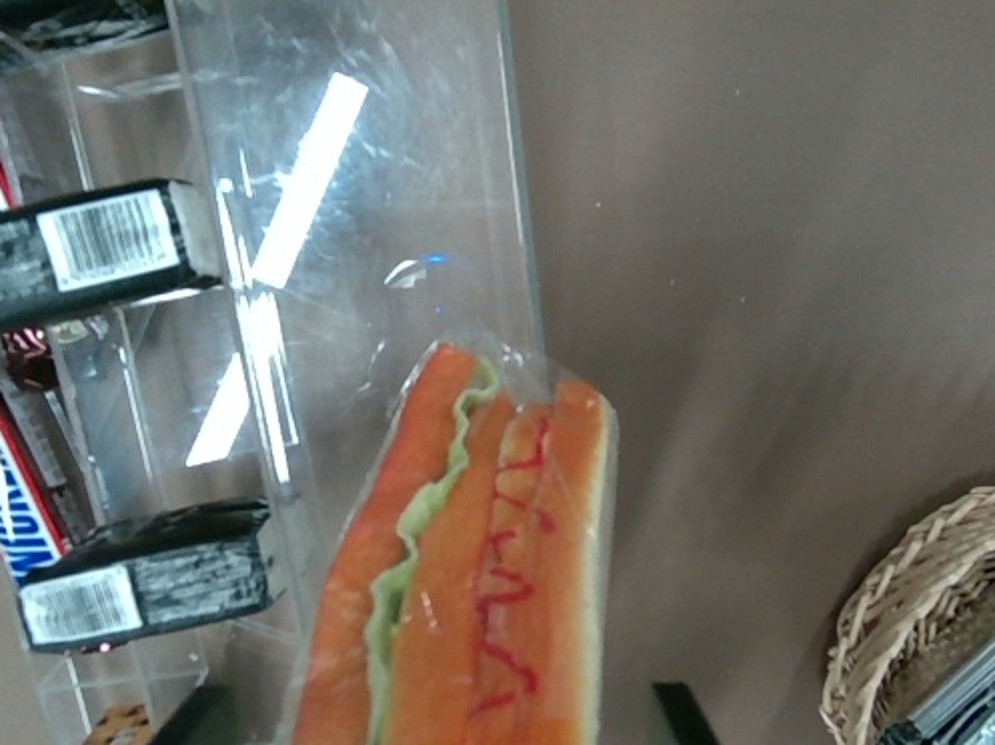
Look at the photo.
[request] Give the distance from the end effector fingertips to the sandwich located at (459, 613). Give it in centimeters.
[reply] 3.5
